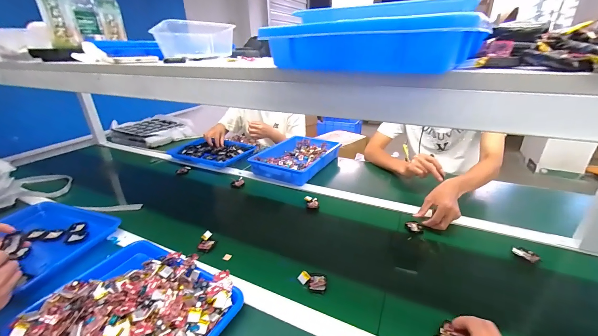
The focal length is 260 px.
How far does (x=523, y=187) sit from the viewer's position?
1098 millimetres

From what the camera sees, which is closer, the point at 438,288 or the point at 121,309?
the point at 121,309

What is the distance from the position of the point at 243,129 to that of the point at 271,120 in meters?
0.198

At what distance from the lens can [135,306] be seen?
16.49 inches

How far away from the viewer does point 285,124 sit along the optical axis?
1281mm

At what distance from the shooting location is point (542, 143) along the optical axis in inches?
82.32

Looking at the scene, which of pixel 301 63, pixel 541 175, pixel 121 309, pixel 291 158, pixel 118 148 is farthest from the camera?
pixel 541 175

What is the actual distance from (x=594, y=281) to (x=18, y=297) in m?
1.183

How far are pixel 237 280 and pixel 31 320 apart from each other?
332 millimetres

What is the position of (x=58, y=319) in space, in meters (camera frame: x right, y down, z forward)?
(-0.392, 0.247, 0.421)

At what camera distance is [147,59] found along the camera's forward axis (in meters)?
0.473

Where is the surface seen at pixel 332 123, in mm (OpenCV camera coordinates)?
(365, -484, 2826)

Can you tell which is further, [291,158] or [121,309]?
[291,158]

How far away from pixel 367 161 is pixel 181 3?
2006 mm

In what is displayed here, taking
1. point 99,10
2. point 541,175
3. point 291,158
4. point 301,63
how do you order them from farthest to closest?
point 541,175, point 291,158, point 99,10, point 301,63

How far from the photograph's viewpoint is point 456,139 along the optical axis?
0.973m

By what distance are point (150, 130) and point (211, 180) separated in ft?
1.544

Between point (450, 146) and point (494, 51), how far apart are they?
0.830 metres

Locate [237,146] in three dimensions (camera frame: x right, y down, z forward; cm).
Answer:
(-26.1, -9.2, 110.1)

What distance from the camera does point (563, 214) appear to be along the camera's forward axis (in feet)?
3.227

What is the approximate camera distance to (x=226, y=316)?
1.427 ft

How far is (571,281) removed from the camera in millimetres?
607
